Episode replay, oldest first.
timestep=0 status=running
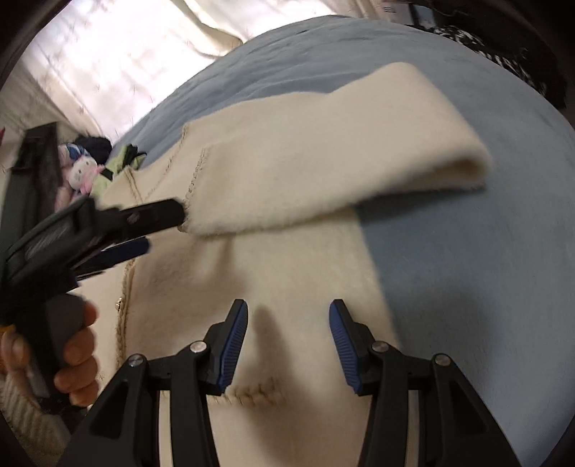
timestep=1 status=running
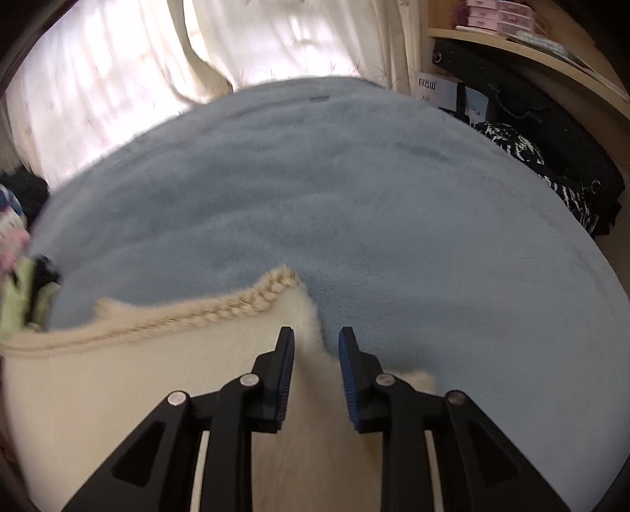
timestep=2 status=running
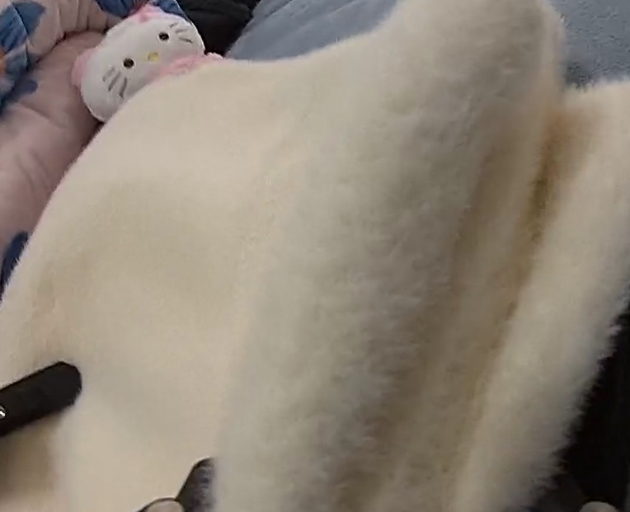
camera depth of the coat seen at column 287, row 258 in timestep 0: 14cm
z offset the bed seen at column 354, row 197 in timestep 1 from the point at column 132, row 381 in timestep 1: 10cm
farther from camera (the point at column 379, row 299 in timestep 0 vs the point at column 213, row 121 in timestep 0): The point at column 213, row 121 in timestep 0
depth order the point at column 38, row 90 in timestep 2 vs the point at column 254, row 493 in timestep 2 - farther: The point at column 38, row 90 in timestep 2
